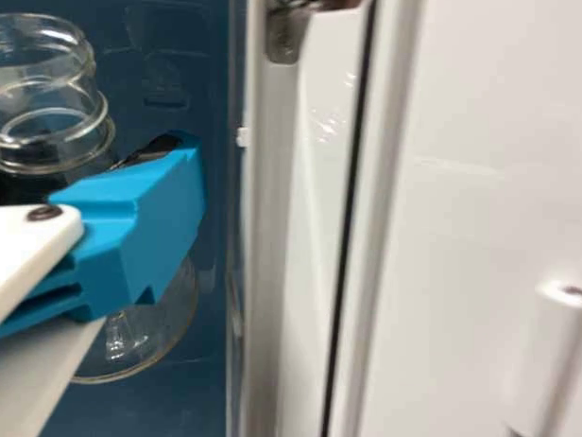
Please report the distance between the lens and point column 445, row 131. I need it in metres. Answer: 0.098 metres.
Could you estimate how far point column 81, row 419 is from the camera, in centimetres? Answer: 33.4 centimetres.
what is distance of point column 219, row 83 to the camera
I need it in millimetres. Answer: 330 millimetres.
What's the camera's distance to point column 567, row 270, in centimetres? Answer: 8.1 centimetres.
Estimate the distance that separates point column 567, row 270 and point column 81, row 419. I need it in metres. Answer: 0.369 metres.
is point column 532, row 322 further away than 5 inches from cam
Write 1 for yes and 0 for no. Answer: 0
